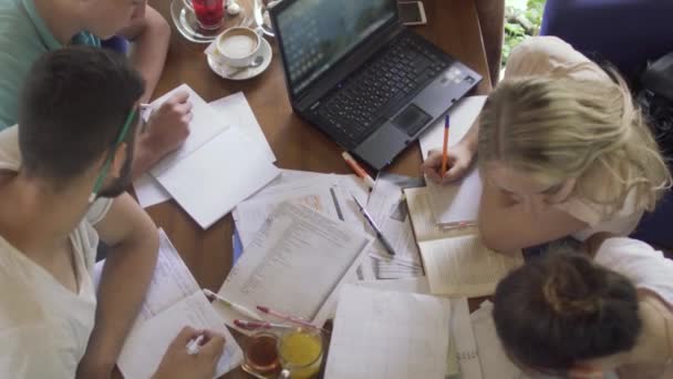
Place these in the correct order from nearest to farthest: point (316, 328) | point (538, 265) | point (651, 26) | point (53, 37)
point (538, 265)
point (316, 328)
point (53, 37)
point (651, 26)

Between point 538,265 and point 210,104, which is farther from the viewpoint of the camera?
point 210,104

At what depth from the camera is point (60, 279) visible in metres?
1.03

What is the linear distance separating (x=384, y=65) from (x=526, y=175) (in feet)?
1.52

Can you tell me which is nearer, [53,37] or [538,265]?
[538,265]

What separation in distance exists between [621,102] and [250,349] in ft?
2.54

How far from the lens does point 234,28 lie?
4.68ft

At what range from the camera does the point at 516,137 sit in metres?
1.04

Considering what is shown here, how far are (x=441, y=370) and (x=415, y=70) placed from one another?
67 centimetres

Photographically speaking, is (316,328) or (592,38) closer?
(316,328)

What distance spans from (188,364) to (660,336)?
2.45 ft

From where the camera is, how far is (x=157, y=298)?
1.12 meters

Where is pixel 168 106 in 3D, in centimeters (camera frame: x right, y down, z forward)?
(-35, -17, 131)

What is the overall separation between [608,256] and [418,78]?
1.79ft

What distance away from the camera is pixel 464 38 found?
1.44 meters

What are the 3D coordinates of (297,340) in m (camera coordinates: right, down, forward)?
(-0.07, 0.25, 1.04)

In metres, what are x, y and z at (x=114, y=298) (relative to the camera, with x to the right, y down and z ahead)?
(-0.39, 0.19, 1.10)

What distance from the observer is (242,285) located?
1118 mm

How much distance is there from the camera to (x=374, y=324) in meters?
1.06

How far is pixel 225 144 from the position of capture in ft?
4.28

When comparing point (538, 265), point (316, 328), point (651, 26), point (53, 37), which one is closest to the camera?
point (538, 265)

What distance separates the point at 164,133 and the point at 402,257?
55cm

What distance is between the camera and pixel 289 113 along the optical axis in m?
1.35
